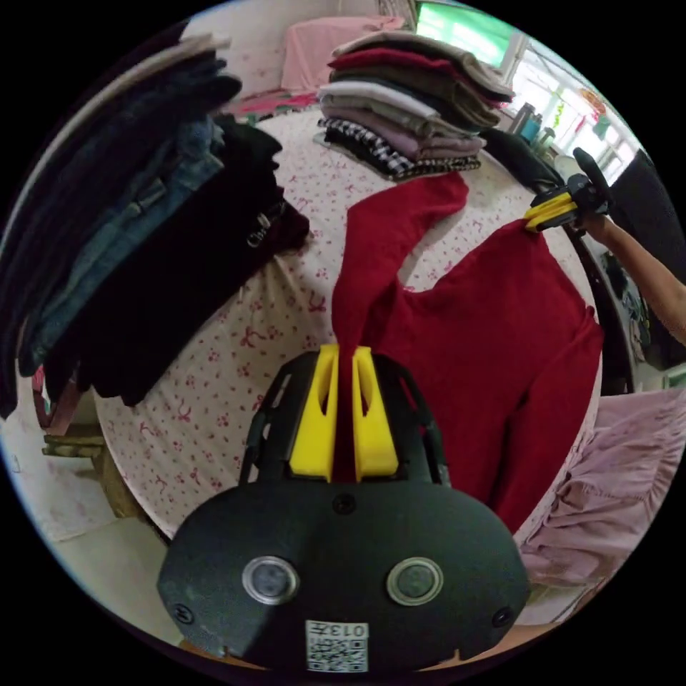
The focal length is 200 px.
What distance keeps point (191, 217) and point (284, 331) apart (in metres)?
0.186

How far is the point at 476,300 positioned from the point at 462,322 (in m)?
0.050

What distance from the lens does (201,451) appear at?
8.96 inches

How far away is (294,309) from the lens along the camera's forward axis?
0.276 m

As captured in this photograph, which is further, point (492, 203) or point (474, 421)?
point (492, 203)

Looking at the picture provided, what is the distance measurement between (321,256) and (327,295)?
70 mm

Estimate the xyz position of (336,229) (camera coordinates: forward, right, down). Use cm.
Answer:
(30.9, -1.4, -20.2)

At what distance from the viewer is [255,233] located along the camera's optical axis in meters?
0.236

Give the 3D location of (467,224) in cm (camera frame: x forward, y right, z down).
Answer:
(33.2, 25.9, -26.2)

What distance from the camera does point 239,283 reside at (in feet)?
0.885

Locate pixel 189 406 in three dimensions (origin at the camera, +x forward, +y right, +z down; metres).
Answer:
(0.241, -0.234, 0.088)

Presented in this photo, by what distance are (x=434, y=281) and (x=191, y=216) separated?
1.128ft

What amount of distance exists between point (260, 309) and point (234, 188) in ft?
0.546

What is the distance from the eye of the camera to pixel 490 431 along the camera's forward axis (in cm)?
23.2

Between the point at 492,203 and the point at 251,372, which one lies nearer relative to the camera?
the point at 251,372

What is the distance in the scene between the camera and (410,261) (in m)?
0.302

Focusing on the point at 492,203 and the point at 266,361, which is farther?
the point at 492,203

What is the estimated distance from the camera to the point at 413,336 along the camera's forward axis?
271 mm

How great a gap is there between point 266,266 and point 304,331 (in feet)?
0.410

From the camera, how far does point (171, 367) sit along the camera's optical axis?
0.250 metres

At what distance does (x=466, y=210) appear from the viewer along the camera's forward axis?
1.123 ft
